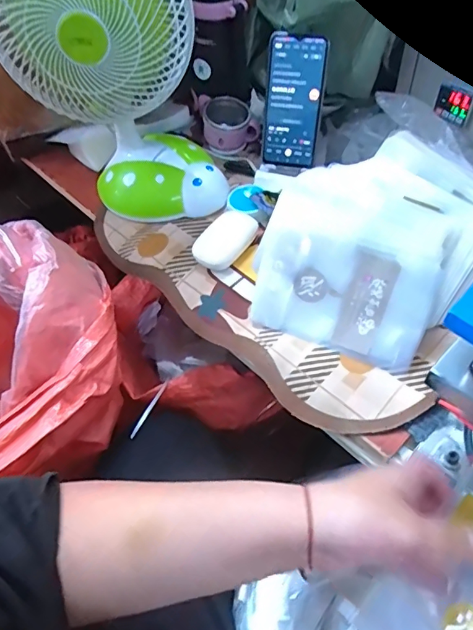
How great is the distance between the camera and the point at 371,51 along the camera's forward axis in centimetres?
56.3

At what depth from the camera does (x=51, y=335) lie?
0.512 m

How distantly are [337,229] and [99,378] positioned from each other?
0.306 meters

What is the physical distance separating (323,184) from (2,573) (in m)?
0.439

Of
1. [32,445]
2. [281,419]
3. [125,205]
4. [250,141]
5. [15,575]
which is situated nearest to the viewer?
[15,575]

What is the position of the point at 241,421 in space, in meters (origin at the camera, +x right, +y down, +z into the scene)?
(0.007, 0.161, 0.725)

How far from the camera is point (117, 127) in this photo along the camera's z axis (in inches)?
26.12

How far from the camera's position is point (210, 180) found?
2.134 ft

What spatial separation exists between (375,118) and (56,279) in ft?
1.503

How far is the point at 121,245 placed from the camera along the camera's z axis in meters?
0.650

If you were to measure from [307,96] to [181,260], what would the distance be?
0.901 feet

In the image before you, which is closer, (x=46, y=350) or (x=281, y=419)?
(x=46, y=350)

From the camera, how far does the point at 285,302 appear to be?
0.533 metres

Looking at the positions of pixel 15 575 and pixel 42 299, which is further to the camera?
pixel 42 299

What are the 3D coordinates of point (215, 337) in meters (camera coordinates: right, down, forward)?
(-0.025, 0.027, 0.561)

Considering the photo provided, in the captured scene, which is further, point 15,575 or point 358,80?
point 358,80

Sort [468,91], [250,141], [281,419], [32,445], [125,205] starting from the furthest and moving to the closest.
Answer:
[281,419]
[250,141]
[125,205]
[468,91]
[32,445]

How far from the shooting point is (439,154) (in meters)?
0.571

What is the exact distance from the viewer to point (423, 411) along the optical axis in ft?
1.529

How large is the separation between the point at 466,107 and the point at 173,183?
38.2 centimetres

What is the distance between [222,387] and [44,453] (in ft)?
0.755

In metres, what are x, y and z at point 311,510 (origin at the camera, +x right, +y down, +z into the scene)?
(0.050, 0.132, 0.322)

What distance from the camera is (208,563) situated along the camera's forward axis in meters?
0.326
